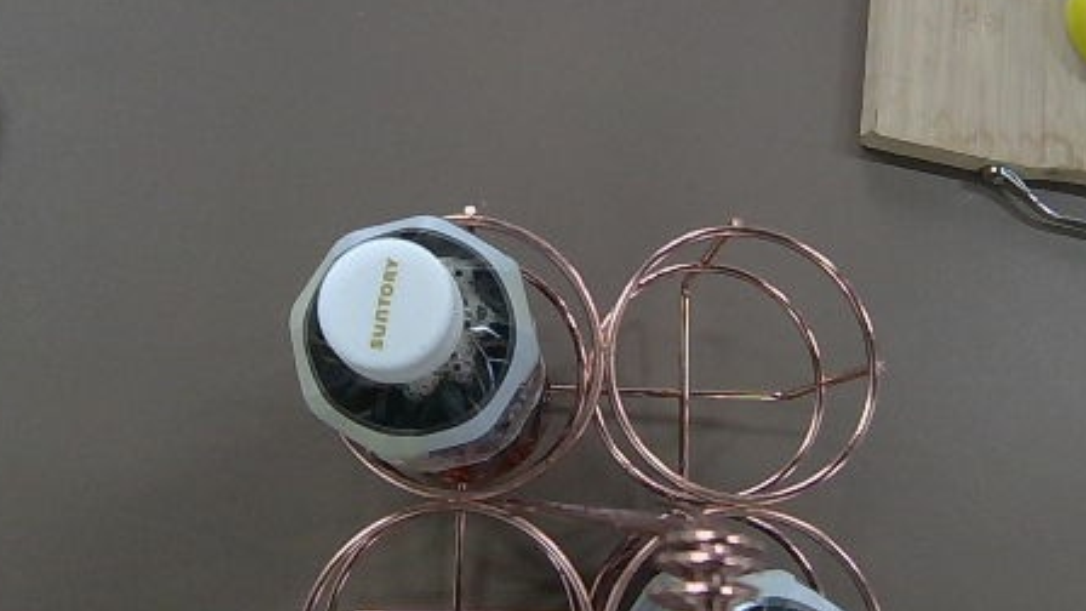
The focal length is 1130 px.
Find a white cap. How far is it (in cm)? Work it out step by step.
Position in the image: (386, 309)
Endpoints: (345, 255), (438, 366)
Size in pixels = √((438 − 345)² + (366 − 255)²) = 145 px
True size ≈ 3.6 cm
Depth = focal length × true size ÷ size in pixels = 1130 × 3.6 ÷ 145 = 28.1 cm
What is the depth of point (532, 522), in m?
0.453
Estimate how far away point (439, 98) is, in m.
0.503
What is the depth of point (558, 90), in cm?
51.4
